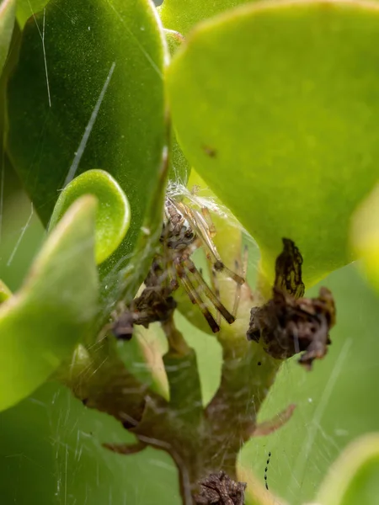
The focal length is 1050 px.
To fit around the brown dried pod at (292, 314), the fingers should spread 0.007 meters.
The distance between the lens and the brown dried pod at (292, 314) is 0.085 meters.
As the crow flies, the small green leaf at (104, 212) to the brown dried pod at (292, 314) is 0.017 meters.
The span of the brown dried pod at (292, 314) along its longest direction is 0.010 meters.
